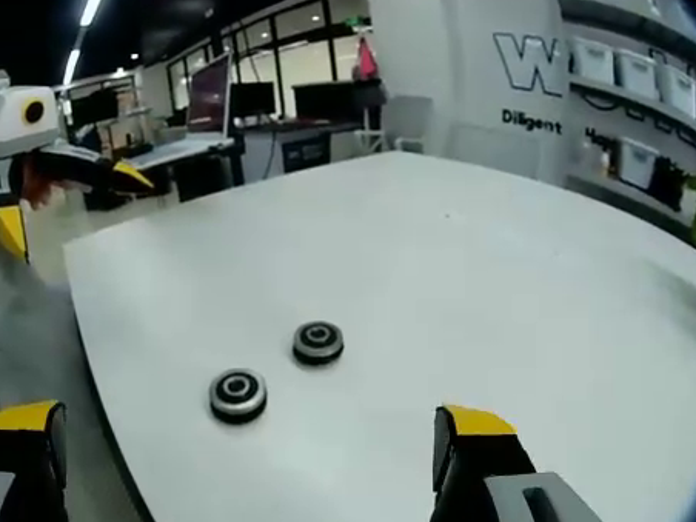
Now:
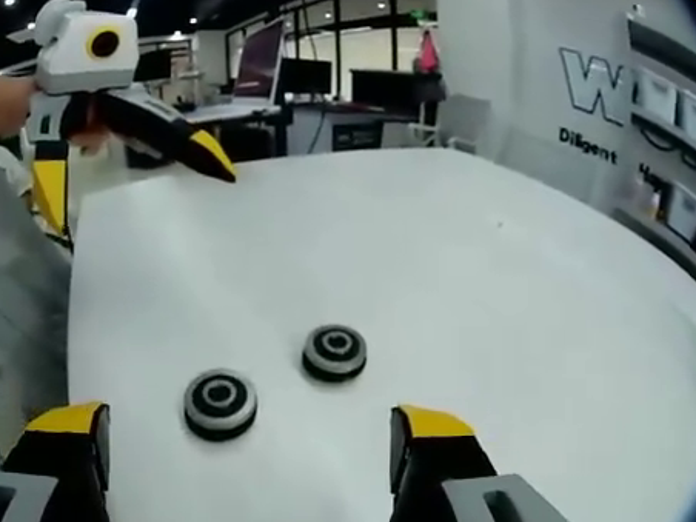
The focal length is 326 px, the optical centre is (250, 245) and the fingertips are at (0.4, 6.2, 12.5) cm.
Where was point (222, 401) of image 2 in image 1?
[239, 391]
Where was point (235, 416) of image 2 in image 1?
[250, 402]
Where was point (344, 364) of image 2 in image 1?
[325, 349]
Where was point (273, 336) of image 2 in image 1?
[265, 338]
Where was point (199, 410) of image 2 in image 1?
[222, 400]
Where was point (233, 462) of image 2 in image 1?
[253, 441]
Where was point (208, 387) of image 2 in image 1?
[227, 382]
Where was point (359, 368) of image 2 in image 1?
[339, 351]
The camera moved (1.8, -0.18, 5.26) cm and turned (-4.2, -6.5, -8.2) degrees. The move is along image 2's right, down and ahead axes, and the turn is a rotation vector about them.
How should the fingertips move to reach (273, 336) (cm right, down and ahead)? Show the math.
Same point in image 1: (265, 338)
Lens distortion: small
Corrected for the turn = (265, 338) rotated by (4.2, 6.5, 8.2) degrees = (290, 317)
Parallax in y = 317 - 336 = -19 px
Pixels from centre = 317 - 245 = 72 px
Depth = (focal length * move down - pixels from centre * move ahead) / parallax = (326 * (-0.18) - 72 * 5.26) / (-19) = (-58.68 - 378.72) / (-19) = -437.4 / (-19) = 23.0 cm
Right of the camera ~ 1.7 cm
Down from the camera ~ 6.6 cm
From the fingertips = (right, down, depth) - fingertips = (1.7, 6.6, 23.0) - (0.4, 6.2, 12.5) = (1.3, 0.4, 10.5) cm
Is that point where the fingertips would close? no
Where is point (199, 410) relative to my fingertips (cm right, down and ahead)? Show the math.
Same point in image 1: (222, 400)
Lens distortion: noticeable, but triangulation still works here
Corrected for the turn = (222, 400) rotated by (4.2, 6.5, 8.2) degrees = (240, 368)
Parallax in y = 368 - 410 = -42 px
Pixels from centre = 368 - 245 = 123 px
Depth = (focal length * move down - pixels from centre * move ahead) / parallax = (326 * (-0.18) - 123 * 5.26) / (-42) = (-58.68 - 646.98) / (-42) = -705.66 / (-42) = 16.8 cm
Right of the camera ~ -2.9 cm
Down from the camera ~ 9.4 cm
From the fingertips = (right, down, depth) - fingertips = (-2.9, 9.4, 16.8) - (0.4, 6.2, 12.5) = (-3.3, 3.2, 4.3) cm
Is that point where the fingertips would close? no
